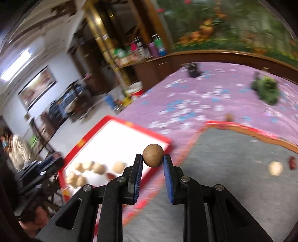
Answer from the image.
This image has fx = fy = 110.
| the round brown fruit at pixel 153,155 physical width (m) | 0.02 |
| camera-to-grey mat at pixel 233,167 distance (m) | 0.15 |
